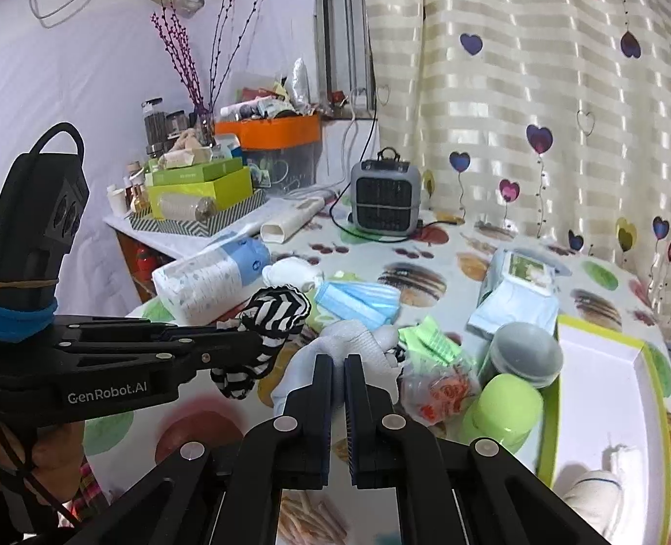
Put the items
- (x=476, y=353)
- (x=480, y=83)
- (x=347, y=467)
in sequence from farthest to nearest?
1. (x=480, y=83)
2. (x=476, y=353)
3. (x=347, y=467)

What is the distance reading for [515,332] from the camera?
223mm

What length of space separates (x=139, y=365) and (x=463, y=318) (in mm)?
330

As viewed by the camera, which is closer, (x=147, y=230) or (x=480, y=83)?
(x=480, y=83)

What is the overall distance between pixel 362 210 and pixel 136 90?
98.8 centimetres

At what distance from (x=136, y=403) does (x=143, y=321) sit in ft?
0.294

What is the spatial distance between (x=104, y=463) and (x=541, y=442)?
392 millimetres

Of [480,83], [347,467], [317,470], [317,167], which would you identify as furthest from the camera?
[317,167]

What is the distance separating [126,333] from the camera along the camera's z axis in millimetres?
139

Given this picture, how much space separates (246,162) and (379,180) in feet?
1.488

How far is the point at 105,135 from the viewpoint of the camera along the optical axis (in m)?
0.745

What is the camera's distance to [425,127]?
59.7 cm

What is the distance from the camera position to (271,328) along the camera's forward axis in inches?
6.63

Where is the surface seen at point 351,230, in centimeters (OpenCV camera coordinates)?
(3.0, -7.9, 55.9)

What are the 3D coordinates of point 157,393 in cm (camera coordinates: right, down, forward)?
(-6.8, 4.5, 9.3)

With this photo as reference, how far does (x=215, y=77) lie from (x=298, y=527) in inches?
43.34

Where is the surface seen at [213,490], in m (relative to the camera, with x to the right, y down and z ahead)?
(-0.032, 0.055, 0.057)

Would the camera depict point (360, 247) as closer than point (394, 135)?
Yes

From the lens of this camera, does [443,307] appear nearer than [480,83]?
Yes

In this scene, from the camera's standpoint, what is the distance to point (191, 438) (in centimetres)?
20.7

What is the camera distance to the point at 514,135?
504 mm

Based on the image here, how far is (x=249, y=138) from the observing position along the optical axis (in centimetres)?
69.5

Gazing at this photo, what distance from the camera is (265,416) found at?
23.2 centimetres
